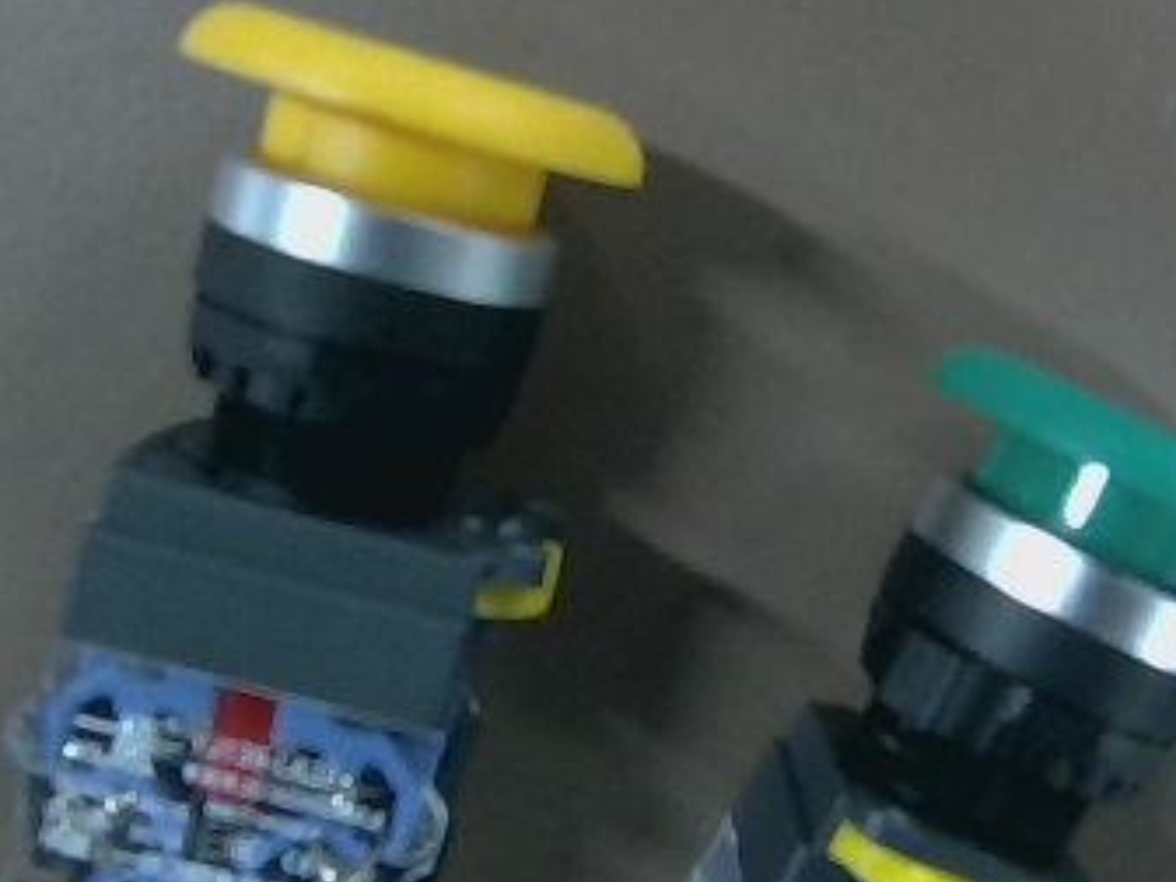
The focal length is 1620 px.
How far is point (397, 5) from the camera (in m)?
0.159
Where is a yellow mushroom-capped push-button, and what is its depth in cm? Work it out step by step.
Pixel: (386, 124)
Opposite edges: (382, 206), (426, 58)
Size in the image = sqrt((426 - 382)^2 + (206 - 58)^2) = 154 px
True size ≈ 1.2 cm
Distance = focal length * true size / size in the image = 1620 * 1.2 / 154 = 12.6 cm
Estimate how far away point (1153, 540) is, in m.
0.133
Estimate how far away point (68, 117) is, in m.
0.159
